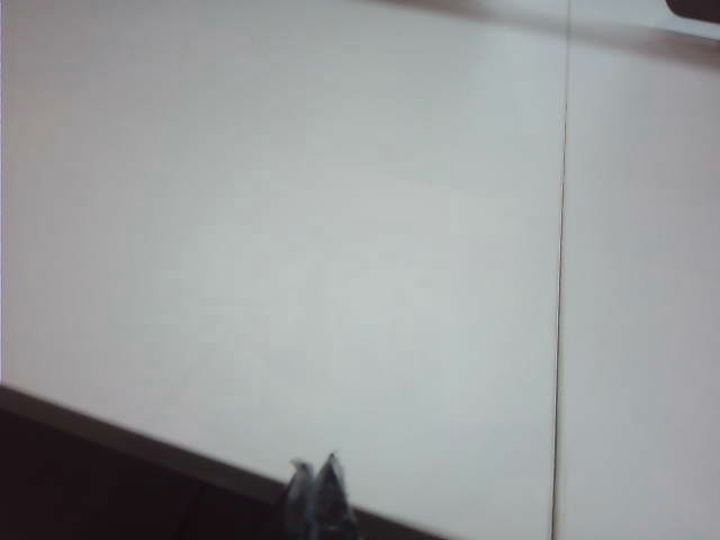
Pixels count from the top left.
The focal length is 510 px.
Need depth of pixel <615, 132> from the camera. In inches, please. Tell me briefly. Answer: I'd say 17.2 inches.
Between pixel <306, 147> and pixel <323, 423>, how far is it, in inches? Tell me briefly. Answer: Close to 8.7 inches.
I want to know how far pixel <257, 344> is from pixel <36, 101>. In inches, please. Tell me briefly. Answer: Somewhere around 11.5 inches.
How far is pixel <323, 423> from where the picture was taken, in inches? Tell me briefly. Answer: 8.4 inches, roughly.
